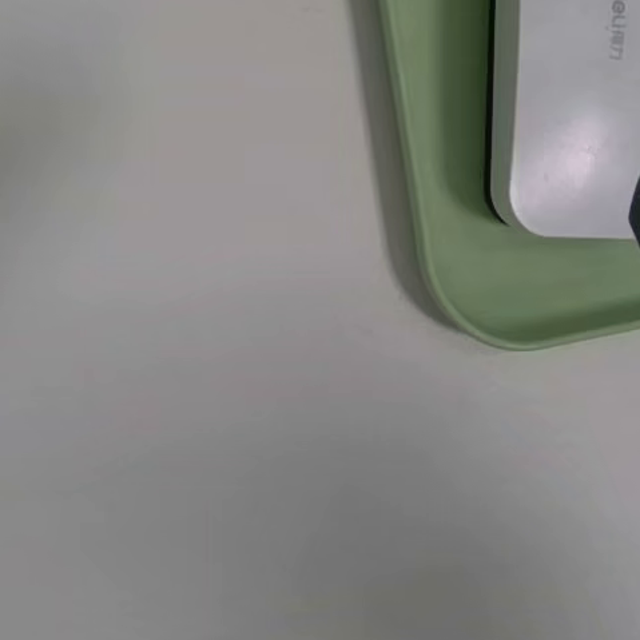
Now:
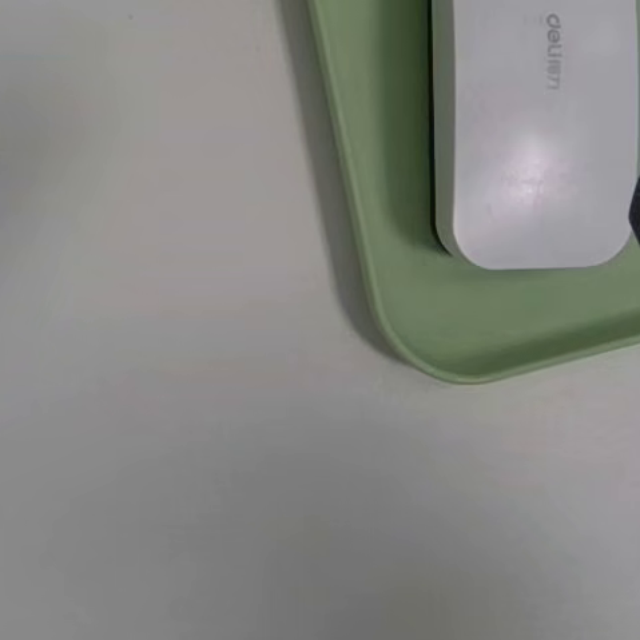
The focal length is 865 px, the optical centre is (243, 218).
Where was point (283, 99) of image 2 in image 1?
[345, 61]
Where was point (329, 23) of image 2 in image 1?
out of view
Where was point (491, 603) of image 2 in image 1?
[527, 570]
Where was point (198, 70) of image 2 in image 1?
[262, 28]
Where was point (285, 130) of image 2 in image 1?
[345, 92]
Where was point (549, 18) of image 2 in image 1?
out of view
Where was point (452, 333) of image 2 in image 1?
[501, 300]
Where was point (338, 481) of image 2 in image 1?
[382, 441]
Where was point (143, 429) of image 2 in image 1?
[194, 379]
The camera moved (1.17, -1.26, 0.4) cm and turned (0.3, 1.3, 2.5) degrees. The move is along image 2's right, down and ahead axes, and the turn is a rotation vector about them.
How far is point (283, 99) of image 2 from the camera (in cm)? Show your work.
In image 1: (345, 61)
Lens distortion: small
Corrected for the turn = (345, 61) rotated by (-0.3, -1.3, -2.5) degrees = (318, 62)
Parallax in y = 62 − 99 = -37 px
Pixels from centre = 62 − 218 = -156 px
Depth = (focal length × move down − pixels from centre × move ahead) ÷ parallax = (865 × (-1.26) − (-156) × 0.4) ÷ (-37) = (-1089.9 − (-62.4)) ÷ (-37) = -1027.5 ÷ (-37) = 27.8 cm
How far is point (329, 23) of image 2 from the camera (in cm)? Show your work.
In image 1: out of view, so can't triangulate
Depth ≈ 27.6 cm
